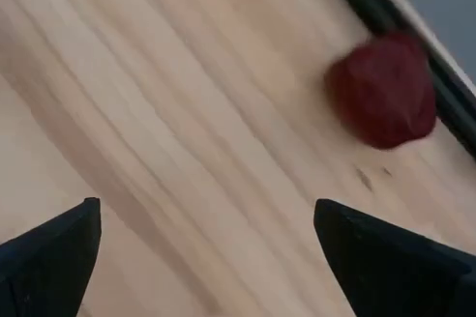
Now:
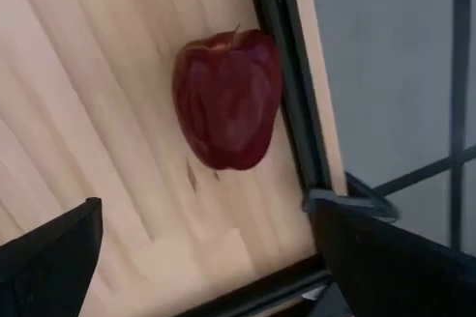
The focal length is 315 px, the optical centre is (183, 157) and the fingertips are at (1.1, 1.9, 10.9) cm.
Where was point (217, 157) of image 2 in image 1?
[392, 128]
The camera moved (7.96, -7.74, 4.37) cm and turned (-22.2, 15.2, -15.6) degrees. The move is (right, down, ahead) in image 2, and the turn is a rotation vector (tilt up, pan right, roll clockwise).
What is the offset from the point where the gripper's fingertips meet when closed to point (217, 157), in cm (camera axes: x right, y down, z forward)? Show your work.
Same point in image 1: (392, 128)
Lens distortion: small
Corrected for the turn = (392, 128) rotated by (22.2, -15.2, 15.6) degrees = (315, 54)
Shift in y = 54 - 157 = -103 px
Pixels from centre = 54 - 157 = -103 px
Depth = (focal length * move down - pixels from centre * move ahead) / shift = (315 * (-7.74) - (-103) * 4.37) / (-103) = (-2438.1 - (-450.11)) / (-103) = -1987.99 / (-103) = 19.3 cm
Right of the camera = (x - centre x) * depth / focal length = (217 - 183) * 19.3 / 315 = 2.1 cm
Down from the camera = (y - centre y) * depth / focal length = (157 - 157) * 19.3 / 315 = 0.0 cm
From the fingertips = (right, down, depth) - fingertips = (2.1, 0.0, 19.3) - (1.1, 1.9, 10.9) = (1.0, -1.9, 8.4) cm
Between the fingers? no
